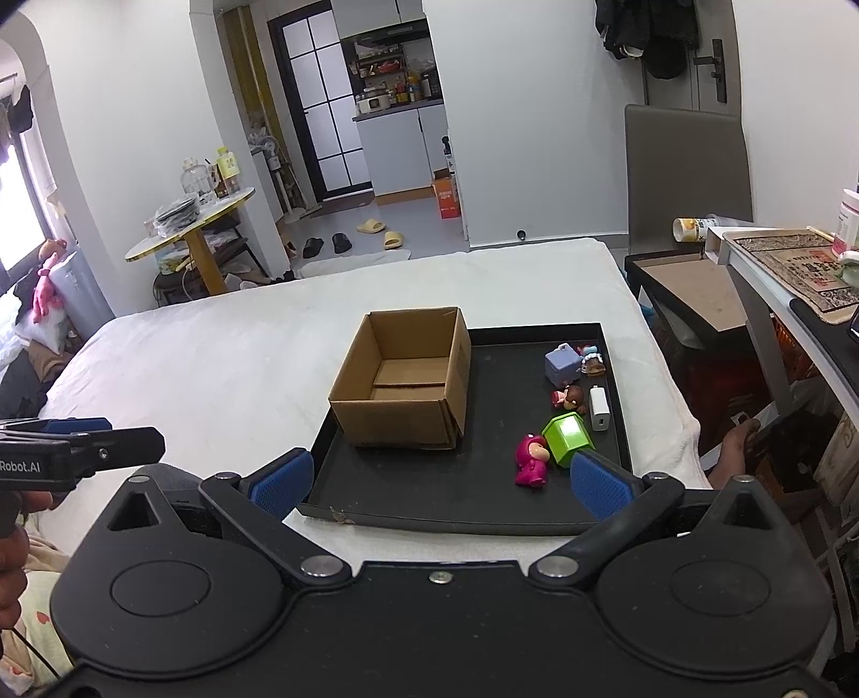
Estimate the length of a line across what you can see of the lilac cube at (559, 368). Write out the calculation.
Real size ~ 5.6 cm
Edge pixels: (547, 376), (580, 355)
Apparent size = sqrt((580 - 547)**2 + (376 - 355)**2) = 39 px
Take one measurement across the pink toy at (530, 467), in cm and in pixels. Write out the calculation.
Real size ~ 6.1 cm
Edge pixels: (527, 486), (536, 435)
Apparent size = sqrt((536 - 527)**2 + (486 - 435)**2) = 52 px
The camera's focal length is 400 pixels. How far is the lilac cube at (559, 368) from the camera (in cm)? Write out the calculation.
Depth = focal length * real size / apparent size = 400 * 5.6 / 39 = 57.4 cm
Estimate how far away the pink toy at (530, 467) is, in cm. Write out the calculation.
Depth = focal length * real size / apparent size = 400 * 6.1 / 52 = 46.9 cm
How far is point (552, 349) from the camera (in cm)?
62.3
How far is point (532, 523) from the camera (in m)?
0.414
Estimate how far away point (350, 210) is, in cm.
300.1
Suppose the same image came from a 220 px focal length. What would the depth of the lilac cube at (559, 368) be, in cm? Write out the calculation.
Depth = focal length * real size / apparent size = 220 * 5.6 / 39 = 31.6 cm
